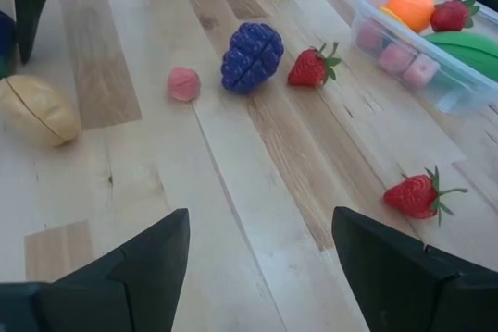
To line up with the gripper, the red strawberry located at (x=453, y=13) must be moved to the left in this image.
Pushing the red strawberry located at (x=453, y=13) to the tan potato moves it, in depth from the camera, closer
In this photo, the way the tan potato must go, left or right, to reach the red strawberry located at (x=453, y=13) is right.
